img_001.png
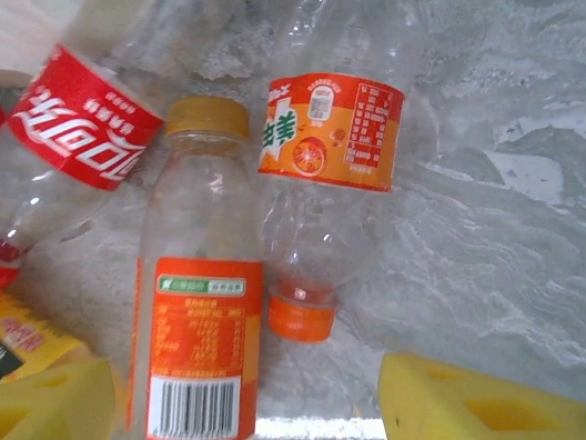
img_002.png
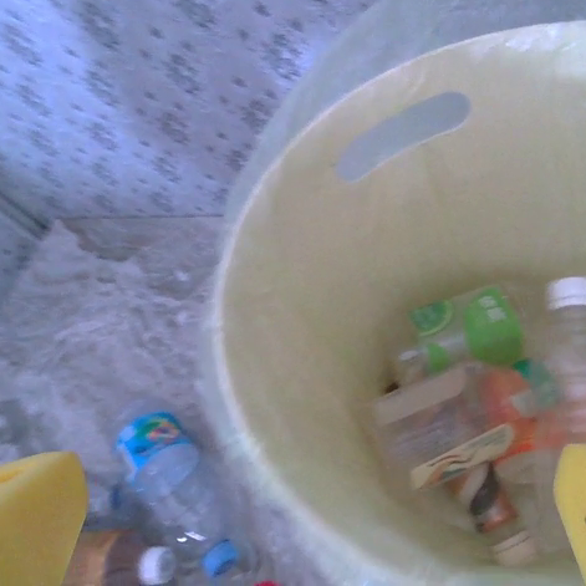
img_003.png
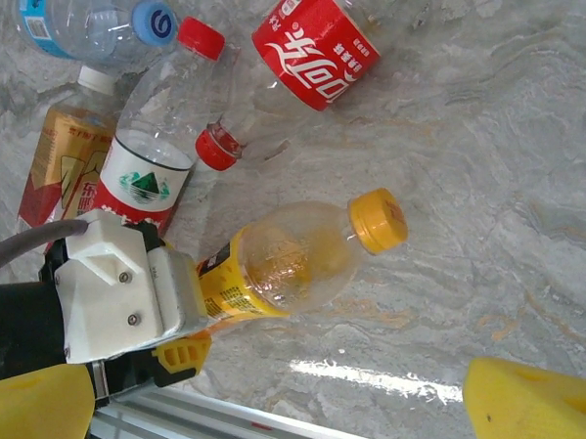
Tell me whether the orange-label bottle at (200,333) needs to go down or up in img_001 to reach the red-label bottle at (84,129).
up
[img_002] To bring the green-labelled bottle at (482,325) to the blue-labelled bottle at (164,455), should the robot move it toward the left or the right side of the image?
left
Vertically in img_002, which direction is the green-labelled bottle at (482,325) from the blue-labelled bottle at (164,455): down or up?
up
